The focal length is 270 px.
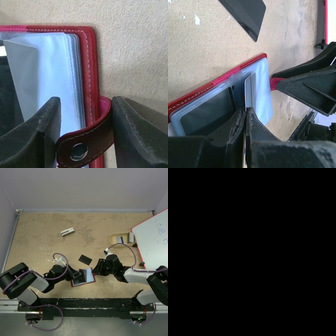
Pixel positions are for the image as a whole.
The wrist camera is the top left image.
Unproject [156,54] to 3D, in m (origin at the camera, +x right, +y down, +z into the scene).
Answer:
(0.035, -0.014, 0.128)

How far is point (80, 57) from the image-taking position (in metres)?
0.15

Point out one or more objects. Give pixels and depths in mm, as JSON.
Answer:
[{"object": "red snap strap", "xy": [80, 148], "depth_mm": 129}, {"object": "thin grey card", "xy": [22, 71], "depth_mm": 183}, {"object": "red card holder", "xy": [57, 71], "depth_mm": 164}]

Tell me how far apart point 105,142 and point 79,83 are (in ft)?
0.12

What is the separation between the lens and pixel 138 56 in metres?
0.14

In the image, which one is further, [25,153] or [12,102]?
[12,102]

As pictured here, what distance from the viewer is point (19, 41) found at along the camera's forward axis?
179 mm

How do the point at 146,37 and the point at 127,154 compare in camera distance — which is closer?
the point at 127,154

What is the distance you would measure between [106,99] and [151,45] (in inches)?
1.66

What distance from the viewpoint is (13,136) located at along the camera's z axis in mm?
91

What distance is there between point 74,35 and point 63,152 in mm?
65

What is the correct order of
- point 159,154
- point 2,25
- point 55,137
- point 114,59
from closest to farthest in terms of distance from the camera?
point 159,154, point 55,137, point 114,59, point 2,25

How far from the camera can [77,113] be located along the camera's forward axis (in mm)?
162

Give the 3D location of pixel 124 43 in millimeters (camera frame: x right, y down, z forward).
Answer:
(21, -21, 138)

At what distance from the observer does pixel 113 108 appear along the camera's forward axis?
0.13 metres

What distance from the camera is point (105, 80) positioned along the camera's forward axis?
0.504 feet

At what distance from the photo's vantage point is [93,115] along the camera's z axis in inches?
6.27

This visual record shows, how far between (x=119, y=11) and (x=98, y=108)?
0.06m
